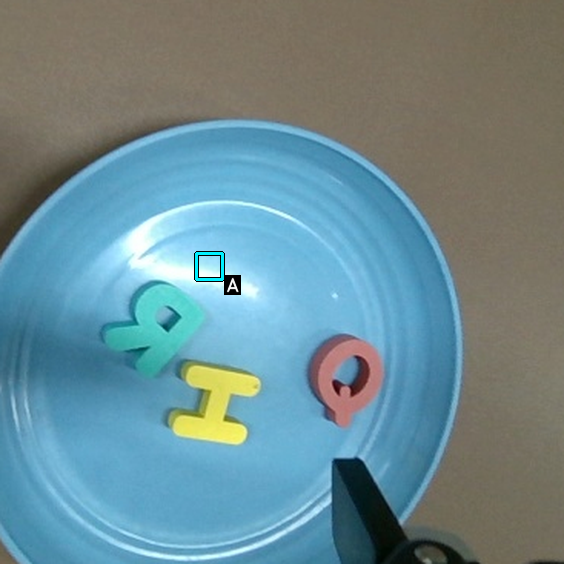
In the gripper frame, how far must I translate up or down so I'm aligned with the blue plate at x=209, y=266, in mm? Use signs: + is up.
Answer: +45
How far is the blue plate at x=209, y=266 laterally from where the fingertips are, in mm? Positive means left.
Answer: -17
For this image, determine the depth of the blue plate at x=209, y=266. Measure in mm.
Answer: 235
